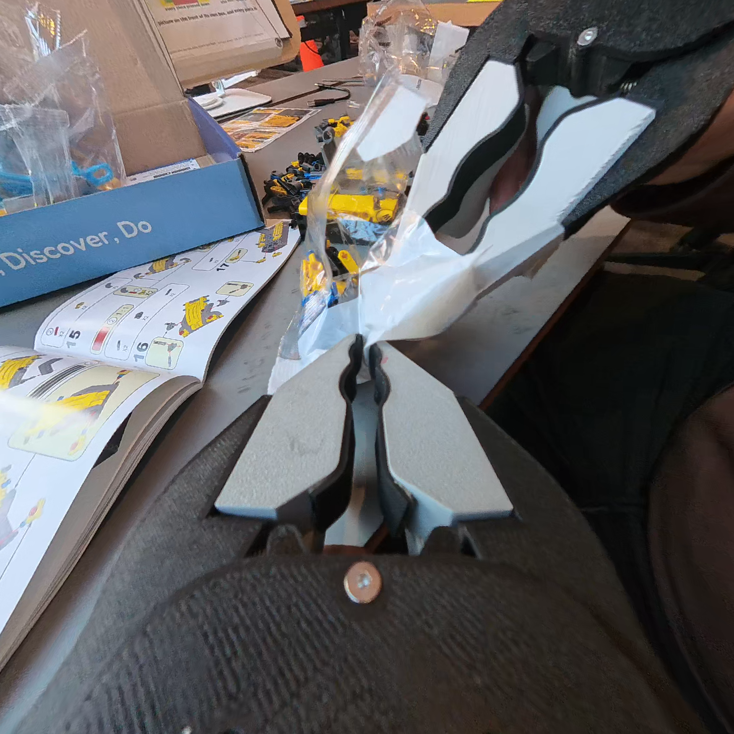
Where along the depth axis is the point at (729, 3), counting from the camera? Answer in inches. 3 in
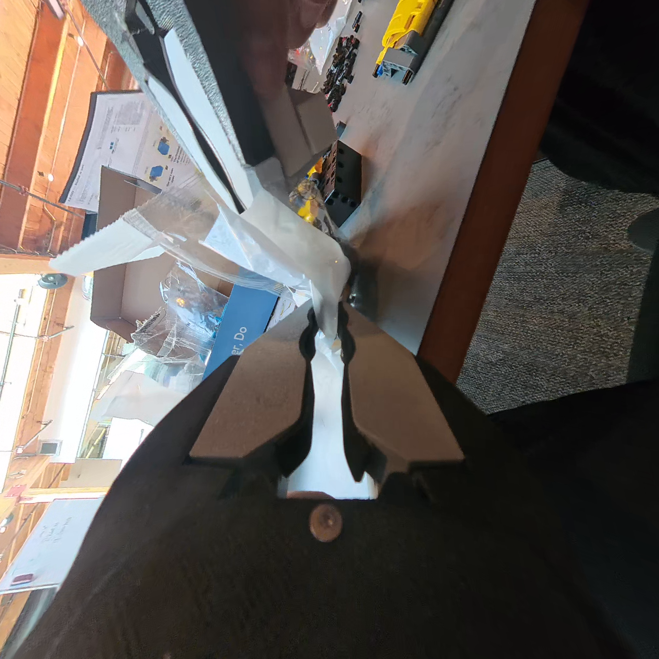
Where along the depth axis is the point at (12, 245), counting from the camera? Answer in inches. 158 in
